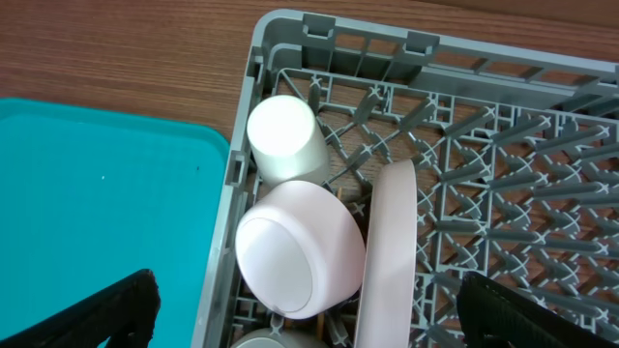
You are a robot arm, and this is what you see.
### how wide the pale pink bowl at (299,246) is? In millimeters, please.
108 mm

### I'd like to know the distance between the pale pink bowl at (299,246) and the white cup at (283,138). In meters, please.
The distance is about 0.088 m.

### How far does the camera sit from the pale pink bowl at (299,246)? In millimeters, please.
240 mm.

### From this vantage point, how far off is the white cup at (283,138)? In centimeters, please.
25.9 cm.

